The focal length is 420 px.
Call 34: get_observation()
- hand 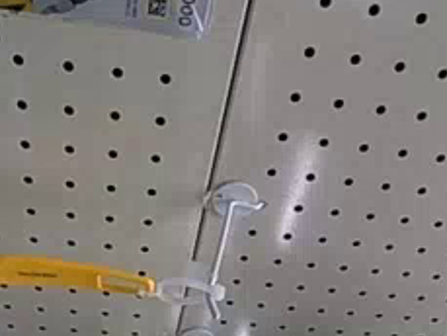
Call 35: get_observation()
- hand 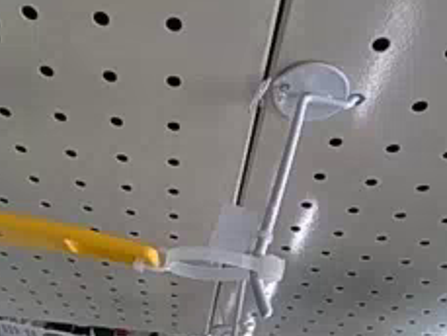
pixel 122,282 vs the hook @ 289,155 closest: hook @ 289,155
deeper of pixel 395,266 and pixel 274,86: pixel 395,266
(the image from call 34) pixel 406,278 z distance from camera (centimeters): 38
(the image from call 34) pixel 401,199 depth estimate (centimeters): 33
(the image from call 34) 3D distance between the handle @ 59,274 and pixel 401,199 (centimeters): 25
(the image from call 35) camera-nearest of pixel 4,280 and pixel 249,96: pixel 249,96
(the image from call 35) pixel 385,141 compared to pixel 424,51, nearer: pixel 424,51
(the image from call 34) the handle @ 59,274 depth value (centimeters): 23
